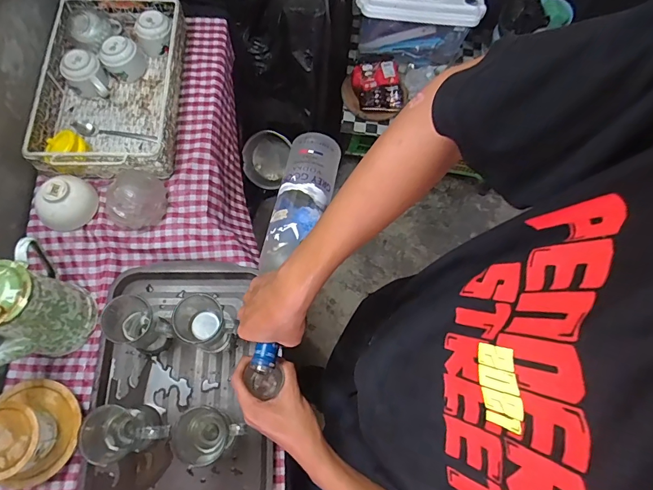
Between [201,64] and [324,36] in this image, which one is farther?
[324,36]

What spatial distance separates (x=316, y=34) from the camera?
1.065 m

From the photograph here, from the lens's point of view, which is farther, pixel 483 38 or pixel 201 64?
pixel 483 38

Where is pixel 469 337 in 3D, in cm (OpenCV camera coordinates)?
(10.3, 6.8, 30.2)

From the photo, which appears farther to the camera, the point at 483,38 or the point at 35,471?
the point at 483,38

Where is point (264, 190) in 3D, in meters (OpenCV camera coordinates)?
(-0.230, -0.198, 1.434)

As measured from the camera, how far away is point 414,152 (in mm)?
353

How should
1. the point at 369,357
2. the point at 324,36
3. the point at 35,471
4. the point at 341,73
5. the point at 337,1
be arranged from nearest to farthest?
the point at 369,357, the point at 35,471, the point at 324,36, the point at 337,1, the point at 341,73

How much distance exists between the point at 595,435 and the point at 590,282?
78mm

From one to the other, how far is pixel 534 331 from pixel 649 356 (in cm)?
6.3

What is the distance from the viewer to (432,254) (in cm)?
168.6

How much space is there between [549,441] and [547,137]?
7.29 inches

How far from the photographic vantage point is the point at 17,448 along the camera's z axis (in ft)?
1.719

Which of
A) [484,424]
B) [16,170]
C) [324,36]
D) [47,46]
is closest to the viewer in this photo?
[484,424]

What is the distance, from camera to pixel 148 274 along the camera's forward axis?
28.89 inches

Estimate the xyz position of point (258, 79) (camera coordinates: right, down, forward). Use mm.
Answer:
(-207, -492, 1171)

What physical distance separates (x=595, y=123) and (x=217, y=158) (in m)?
0.712

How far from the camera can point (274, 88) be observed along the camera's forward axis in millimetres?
1200

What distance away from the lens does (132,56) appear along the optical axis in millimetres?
825

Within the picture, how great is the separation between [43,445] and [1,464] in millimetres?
52

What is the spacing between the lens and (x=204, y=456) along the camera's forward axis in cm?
56.2

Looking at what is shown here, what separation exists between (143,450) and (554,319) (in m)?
0.661

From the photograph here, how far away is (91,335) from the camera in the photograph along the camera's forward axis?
69.2 centimetres
